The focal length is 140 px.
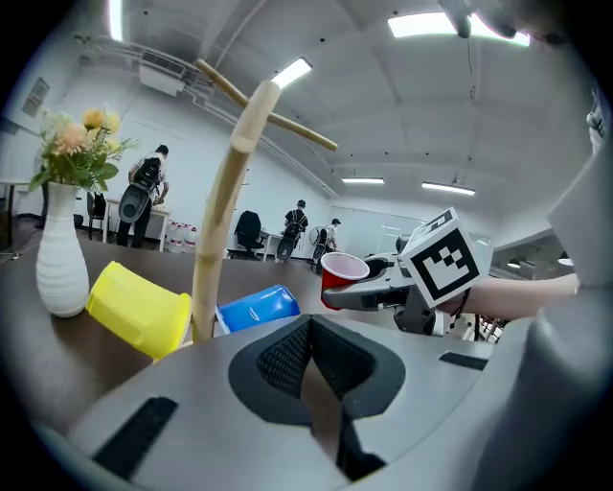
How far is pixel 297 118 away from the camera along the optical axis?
288.5 centimetres

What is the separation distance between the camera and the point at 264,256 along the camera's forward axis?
3.415 meters

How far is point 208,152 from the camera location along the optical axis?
2.298 m

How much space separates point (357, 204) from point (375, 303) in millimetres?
5152

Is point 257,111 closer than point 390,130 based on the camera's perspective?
Yes

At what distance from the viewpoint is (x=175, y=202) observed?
2.103m

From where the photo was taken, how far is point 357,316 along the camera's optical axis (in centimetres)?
45.3

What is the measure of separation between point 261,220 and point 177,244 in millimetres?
1998

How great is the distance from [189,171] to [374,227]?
498.6cm

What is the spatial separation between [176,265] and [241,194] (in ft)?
10.308

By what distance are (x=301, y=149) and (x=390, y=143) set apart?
240.6 centimetres

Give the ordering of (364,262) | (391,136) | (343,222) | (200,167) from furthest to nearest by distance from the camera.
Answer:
(343,222)
(391,136)
(200,167)
(364,262)

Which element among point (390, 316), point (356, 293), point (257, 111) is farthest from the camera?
point (390, 316)

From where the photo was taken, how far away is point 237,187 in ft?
0.317

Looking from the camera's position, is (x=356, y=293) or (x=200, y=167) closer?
(x=356, y=293)

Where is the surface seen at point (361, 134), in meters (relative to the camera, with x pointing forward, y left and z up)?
(2.909, -1.302, 2.633)

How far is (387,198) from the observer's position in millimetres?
4227

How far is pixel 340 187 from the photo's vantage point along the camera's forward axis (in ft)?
17.554

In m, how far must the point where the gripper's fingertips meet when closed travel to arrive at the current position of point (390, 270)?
0.110

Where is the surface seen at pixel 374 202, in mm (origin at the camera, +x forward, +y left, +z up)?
(4473, -2199, 1339)

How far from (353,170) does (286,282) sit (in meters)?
4.956

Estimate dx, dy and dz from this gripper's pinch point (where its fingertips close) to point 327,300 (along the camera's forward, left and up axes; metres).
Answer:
(0.075, -0.018, -0.024)

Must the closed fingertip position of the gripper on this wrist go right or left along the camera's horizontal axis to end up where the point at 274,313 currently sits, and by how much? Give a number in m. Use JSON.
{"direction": "left", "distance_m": 0.041}

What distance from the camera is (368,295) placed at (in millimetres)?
150

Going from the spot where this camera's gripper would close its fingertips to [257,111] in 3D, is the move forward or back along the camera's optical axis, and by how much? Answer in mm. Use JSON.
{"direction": "back", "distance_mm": 25}

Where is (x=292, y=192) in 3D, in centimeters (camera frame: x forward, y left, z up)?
(416.9, 45.7, 151.9)

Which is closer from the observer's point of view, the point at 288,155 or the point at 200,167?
the point at 200,167
